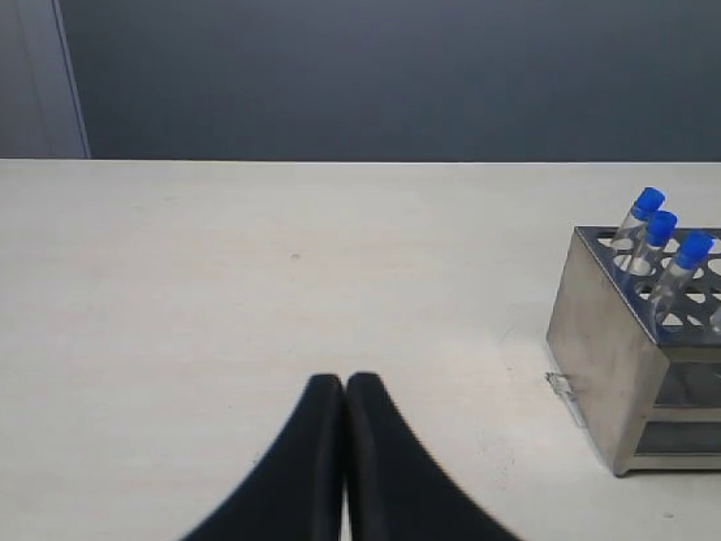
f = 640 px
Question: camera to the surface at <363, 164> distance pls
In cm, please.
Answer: About 70.2 cm.

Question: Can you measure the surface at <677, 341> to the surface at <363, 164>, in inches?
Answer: About 17.3 in.

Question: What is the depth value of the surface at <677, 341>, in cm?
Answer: About 31.7 cm.

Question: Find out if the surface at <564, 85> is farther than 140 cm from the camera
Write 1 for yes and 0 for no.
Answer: 0

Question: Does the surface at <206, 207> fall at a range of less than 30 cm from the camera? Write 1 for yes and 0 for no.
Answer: 0

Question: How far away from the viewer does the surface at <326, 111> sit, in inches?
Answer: About 38.0 in.

